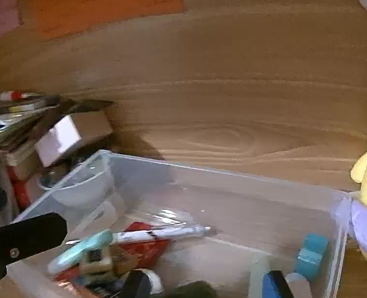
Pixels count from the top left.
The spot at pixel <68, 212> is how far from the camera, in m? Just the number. 0.289
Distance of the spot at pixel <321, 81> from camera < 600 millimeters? Yes.
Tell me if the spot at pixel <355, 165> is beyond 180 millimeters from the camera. Yes.
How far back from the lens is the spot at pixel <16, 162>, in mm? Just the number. 334
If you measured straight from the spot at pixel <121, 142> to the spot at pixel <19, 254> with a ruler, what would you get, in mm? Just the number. 285
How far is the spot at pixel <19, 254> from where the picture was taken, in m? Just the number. 0.122
